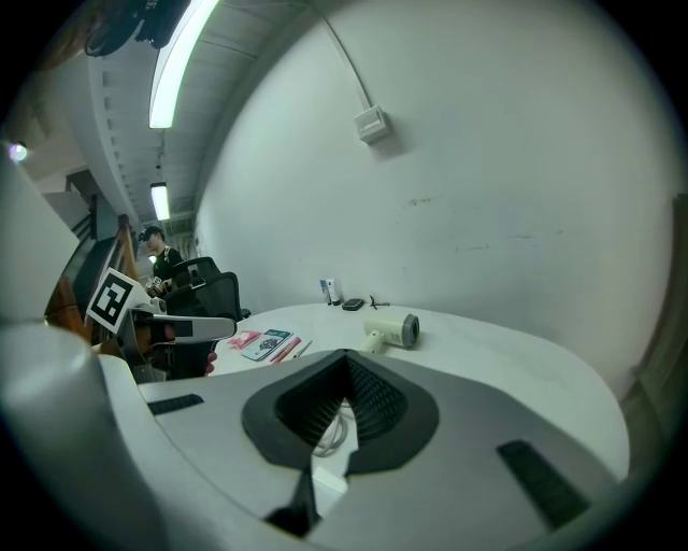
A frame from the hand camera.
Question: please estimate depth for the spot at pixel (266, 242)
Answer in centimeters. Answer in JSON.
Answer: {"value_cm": 92.8}

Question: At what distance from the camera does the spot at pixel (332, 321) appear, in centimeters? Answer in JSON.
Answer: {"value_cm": 54.3}

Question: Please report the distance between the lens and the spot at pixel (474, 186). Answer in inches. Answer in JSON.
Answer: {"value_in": 12.4}

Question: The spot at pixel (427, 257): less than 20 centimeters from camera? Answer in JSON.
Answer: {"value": false}

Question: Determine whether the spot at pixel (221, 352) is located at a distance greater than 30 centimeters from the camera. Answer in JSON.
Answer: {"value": true}

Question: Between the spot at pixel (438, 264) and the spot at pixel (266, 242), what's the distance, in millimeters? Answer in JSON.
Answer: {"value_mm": 913}

